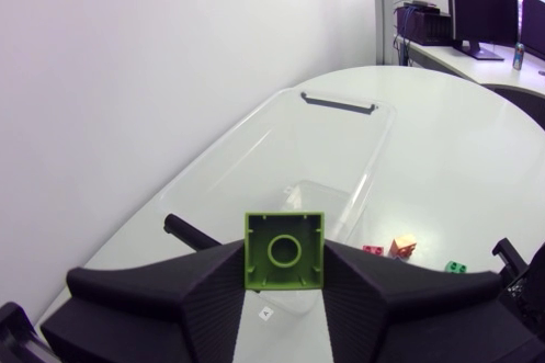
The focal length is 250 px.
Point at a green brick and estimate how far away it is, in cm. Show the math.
Location: (285, 251)
Opposite edges: (284, 213), (284, 290)
Apparent span = 290 - 213 = 77 px
True span ≈ 3.2 cm
Distance from the camera = focal length · true span / apparent span = 250 · 3.2 / 77 = 10.4 cm
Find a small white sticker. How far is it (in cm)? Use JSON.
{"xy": [267, 314], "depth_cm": 30.5}
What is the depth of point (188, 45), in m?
0.471
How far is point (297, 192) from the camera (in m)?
0.461
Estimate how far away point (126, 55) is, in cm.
36.5
